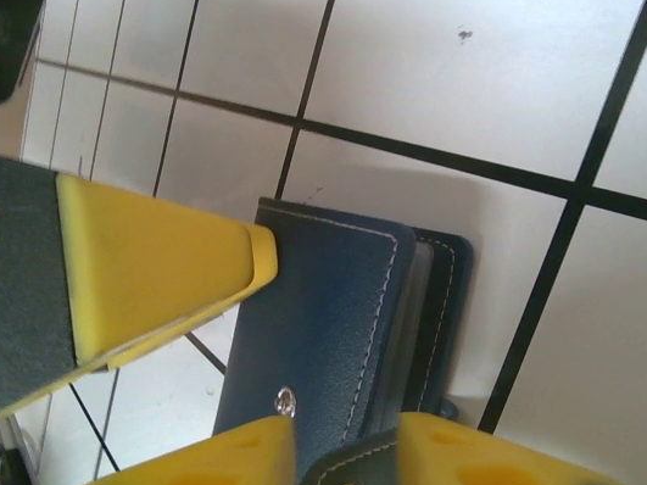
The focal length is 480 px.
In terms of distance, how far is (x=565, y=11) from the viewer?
10.7cm

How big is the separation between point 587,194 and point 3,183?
0.376ft

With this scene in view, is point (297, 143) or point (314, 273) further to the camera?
point (297, 143)

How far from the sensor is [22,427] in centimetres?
40.5

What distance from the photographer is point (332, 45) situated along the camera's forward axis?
161 mm

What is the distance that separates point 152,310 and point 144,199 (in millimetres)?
22

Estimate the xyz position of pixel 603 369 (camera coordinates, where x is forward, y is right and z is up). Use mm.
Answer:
(94, 57, -26)

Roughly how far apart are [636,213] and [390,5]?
0.092 m

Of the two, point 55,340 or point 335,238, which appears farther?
point 335,238

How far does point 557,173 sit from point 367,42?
75 mm

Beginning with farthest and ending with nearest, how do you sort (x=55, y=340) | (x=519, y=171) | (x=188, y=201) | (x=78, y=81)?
(x=78, y=81) > (x=188, y=201) > (x=519, y=171) > (x=55, y=340)

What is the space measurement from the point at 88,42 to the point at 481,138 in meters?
0.328

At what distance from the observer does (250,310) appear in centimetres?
14.6

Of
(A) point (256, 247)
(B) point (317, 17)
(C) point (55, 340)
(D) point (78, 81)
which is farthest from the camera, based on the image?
(D) point (78, 81)

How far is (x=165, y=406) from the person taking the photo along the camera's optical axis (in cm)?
22.5

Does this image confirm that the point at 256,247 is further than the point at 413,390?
Yes

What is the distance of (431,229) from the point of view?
12.7cm

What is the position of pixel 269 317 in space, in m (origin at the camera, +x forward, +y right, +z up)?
(0.138, -0.015, -0.022)

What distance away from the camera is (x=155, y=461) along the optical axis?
7.1 centimetres

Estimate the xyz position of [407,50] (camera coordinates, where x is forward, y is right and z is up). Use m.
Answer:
(0.138, 0.024, 0.055)

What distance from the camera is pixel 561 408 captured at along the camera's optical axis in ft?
0.326

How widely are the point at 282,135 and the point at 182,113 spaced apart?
0.081 m

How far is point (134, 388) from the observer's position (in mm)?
250
